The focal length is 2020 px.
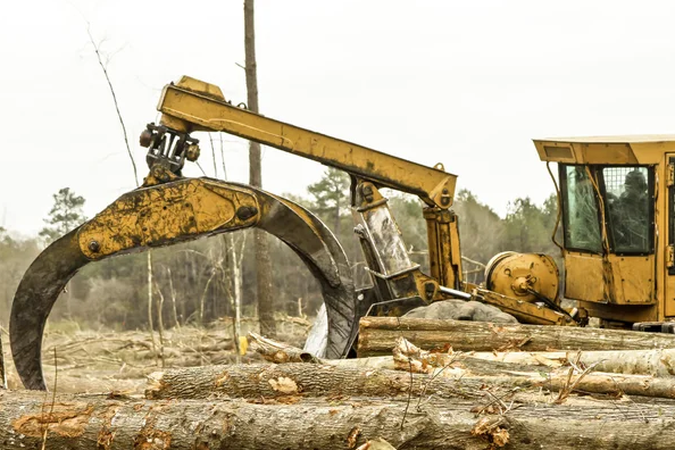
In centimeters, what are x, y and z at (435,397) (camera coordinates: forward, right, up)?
(1317, 64, -112)

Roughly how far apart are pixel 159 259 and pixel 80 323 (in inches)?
279

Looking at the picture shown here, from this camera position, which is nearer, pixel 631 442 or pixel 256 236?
pixel 631 442

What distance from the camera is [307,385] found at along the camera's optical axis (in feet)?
45.4

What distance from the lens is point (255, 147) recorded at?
91.6 ft

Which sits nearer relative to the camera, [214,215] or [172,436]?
[172,436]

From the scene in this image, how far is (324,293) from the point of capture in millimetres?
19057

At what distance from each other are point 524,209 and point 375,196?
87.7 feet

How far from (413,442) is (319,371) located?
2127 mm

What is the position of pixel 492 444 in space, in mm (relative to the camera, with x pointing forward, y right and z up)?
(11837, 909, -1289)

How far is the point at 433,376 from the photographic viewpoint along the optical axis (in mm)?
13233

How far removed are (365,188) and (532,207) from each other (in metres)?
27.1

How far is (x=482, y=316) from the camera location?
18077 millimetres

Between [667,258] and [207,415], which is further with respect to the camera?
[667,258]

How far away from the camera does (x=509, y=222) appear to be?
46968 mm

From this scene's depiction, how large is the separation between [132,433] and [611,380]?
3.30 meters

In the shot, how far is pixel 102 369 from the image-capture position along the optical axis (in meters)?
29.0

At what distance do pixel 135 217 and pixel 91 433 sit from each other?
530cm

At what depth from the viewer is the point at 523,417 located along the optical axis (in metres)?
11.9

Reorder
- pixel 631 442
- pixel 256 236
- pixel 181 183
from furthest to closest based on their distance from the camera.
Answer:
1. pixel 256 236
2. pixel 181 183
3. pixel 631 442

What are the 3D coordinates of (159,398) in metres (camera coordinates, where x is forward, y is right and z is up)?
(14.12, -1.24, -1.21)

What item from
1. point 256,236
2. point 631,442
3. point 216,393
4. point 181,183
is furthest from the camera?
point 256,236

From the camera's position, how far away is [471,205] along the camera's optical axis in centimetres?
4758
